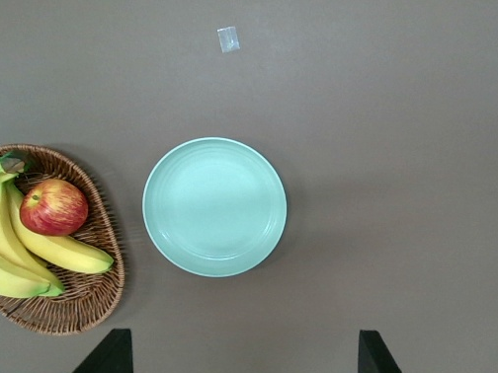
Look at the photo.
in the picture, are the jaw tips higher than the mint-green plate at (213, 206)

No.

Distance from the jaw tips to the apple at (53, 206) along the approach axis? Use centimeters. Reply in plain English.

Projected onto the approach axis, the distance from the fingertips to the apple at (53, 206) comes to 30.6 centimeters.

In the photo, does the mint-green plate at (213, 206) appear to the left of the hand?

Yes

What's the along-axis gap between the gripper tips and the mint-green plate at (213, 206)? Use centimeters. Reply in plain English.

Along the tool axis, the mint-green plate at (213, 206) sits beyond the tool tip by 38.3 centimeters.

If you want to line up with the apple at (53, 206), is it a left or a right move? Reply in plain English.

For alignment with the apple at (53, 206), the direction of travel is left.

